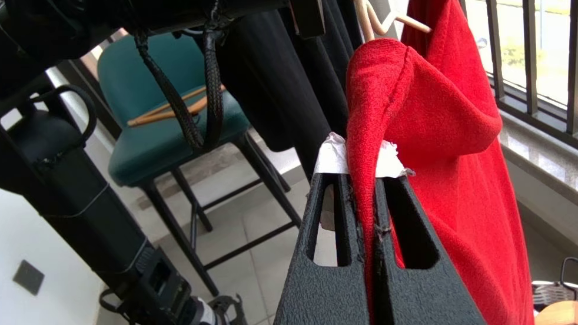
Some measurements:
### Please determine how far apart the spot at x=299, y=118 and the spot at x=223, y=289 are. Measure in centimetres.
102 cm

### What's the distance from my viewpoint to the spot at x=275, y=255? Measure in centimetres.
146 cm

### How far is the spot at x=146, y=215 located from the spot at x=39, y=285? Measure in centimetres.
51 cm

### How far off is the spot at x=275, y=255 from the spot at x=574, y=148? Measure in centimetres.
103 cm

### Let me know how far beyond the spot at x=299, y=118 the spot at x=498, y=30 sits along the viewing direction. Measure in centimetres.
42 cm

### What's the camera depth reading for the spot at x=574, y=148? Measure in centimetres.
84 cm

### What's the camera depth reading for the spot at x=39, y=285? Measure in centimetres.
129 cm

